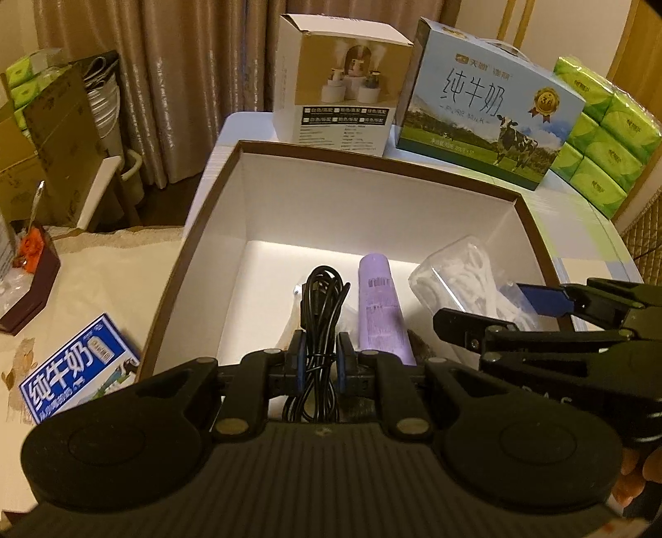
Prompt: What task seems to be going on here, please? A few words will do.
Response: Sorting or packing items in a box.

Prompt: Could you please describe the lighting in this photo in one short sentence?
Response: The scene has warm, somewhat dim indoor lighting.

Prompt: Is the small blue milk pack @ 75,373 farther from the camera than the open brown-rimmed white box @ 372,166, or is it the other way around?
Response: The small blue milk pack

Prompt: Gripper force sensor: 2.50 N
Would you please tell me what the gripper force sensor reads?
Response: It reads 2.50 N.

Prompt: The purple tube @ 379,306 from the blue milk carton @ 488,108, distance?
Response: 0.341 meters

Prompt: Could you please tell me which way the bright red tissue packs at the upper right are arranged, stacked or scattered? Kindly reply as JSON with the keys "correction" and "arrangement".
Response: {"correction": "The packs at the upper right are green, not bright red.", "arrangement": "stacked"}

Prompt: In this picture, how far from the camera is the spot @ 459,269?
Response: 0.175 meters

Prompt: Where along the depth axis is the humidifier carton @ 339,79, counting from the camera?
Response: 0.293 meters

